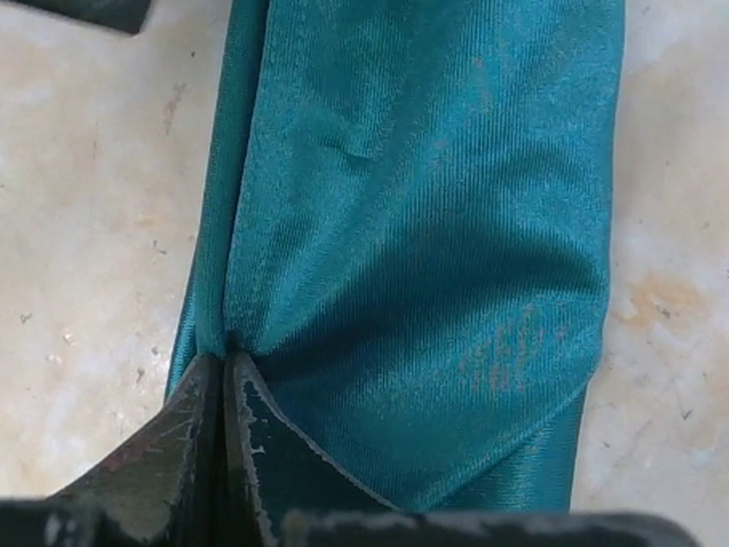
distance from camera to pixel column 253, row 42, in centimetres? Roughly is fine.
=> 15 centimetres
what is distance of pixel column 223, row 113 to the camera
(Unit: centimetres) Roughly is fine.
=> 15 centimetres
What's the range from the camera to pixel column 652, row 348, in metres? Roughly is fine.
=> 0.15 metres
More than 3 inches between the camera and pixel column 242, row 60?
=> yes
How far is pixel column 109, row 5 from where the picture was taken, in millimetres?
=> 95 millimetres
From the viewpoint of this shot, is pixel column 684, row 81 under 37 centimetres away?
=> yes
